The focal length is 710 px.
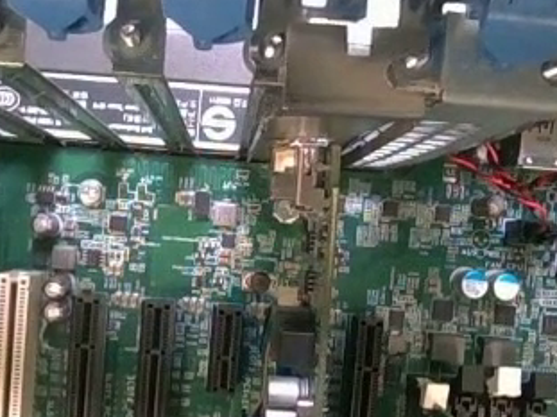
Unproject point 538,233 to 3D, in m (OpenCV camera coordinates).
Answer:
(0.072, 0.007, 0.202)

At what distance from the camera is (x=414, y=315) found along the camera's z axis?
0.21 m

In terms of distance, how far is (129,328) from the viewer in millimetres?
208

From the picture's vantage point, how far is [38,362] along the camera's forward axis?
8.03 inches

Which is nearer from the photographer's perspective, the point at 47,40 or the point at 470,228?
the point at 47,40

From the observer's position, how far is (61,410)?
205 mm

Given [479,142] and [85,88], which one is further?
[479,142]

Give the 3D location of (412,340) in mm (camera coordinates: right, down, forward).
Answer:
(40, 40, 214)

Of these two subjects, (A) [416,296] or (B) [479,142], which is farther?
(A) [416,296]

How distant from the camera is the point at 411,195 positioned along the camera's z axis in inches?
8.51

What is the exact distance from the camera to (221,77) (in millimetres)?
106

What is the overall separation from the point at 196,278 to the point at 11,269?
0.06m

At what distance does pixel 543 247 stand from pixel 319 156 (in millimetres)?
93

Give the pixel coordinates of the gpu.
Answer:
(278,408)

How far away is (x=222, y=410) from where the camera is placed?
0.21 meters

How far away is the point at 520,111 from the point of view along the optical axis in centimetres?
10.8

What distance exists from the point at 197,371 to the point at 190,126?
84 mm

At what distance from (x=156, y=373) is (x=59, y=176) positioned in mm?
66
